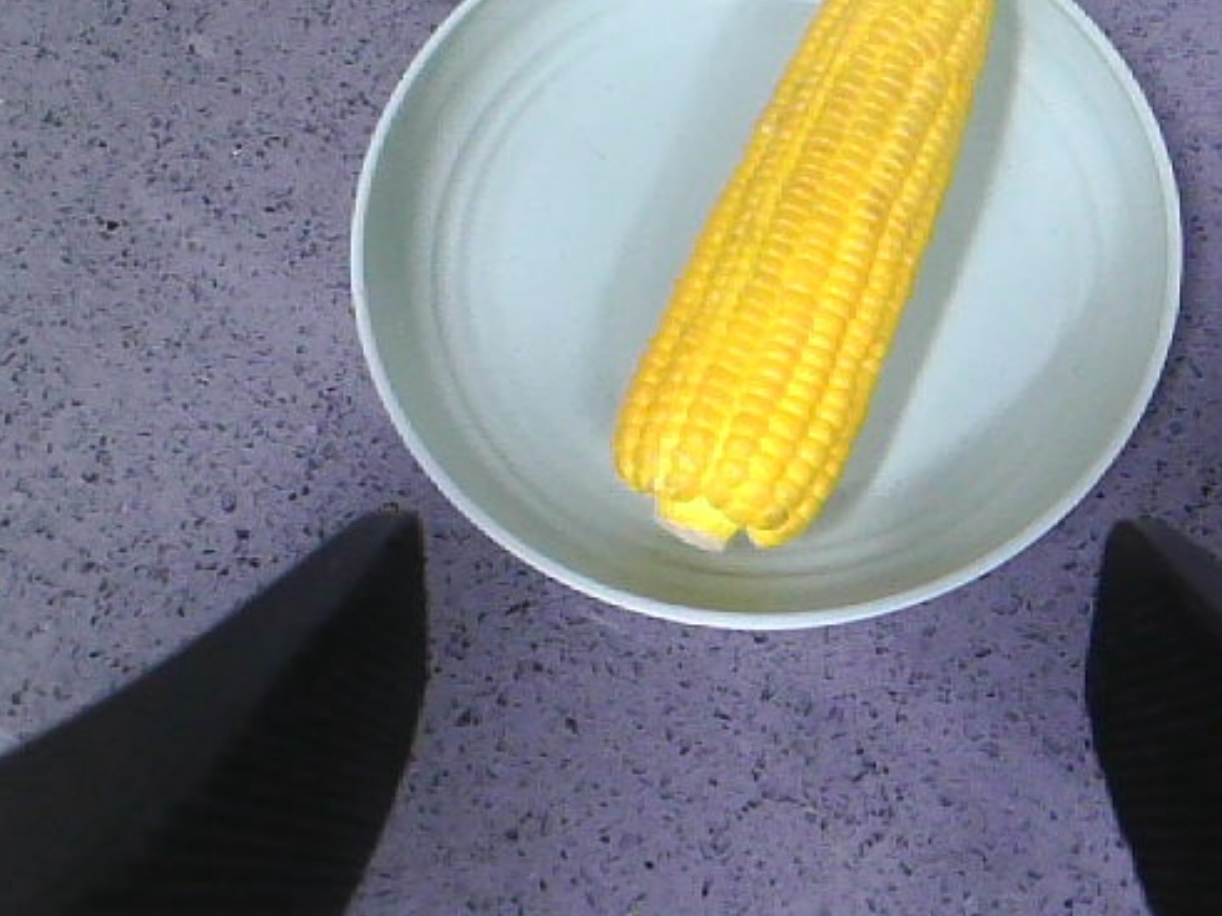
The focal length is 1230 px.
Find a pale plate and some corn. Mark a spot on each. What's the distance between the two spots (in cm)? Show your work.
Pale plate: at (561, 133), depth ≈ 32.4 cm
Corn: at (755, 377), depth ≈ 25.4 cm
Offset across the image ≈ 7.9 cm
Depth offset = 32.4 − 25.4 = 7.0 cm
Distance = √(offset across the image² + depth offset²) = √(7.9² + 7.0²) = 10.6 cm
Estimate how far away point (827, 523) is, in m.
0.283
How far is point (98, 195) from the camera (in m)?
0.326
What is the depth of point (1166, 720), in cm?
10.3
